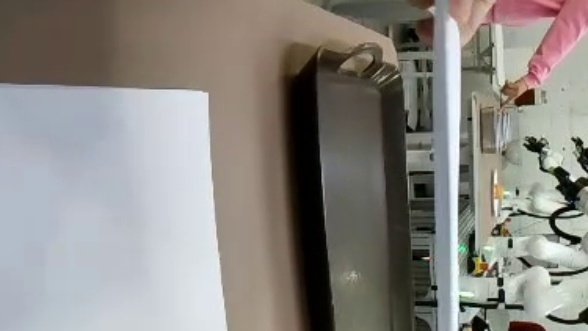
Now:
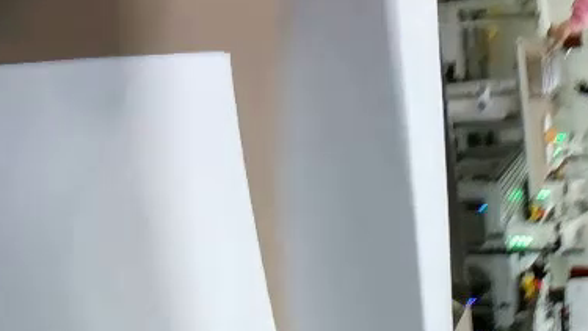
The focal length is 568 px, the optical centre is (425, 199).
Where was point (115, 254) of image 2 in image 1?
[85, 287]
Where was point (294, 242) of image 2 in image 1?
[254, 285]
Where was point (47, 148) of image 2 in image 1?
[28, 174]
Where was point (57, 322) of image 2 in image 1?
out of view
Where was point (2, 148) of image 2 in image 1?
out of view
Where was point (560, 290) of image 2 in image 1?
out of view
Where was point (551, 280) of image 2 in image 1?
out of view
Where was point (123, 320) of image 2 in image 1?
out of view
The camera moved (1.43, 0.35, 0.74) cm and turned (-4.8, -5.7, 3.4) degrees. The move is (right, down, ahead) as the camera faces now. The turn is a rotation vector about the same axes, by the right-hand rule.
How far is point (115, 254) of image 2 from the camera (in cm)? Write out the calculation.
In image 1: (85, 287)
Lens distortion: too large to triangulate
Depth by eye ≈ 24.1 cm
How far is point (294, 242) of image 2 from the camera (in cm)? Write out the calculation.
In image 1: (254, 285)
Lens distortion: too large to triangulate
Depth by eye ≈ 40.1 cm
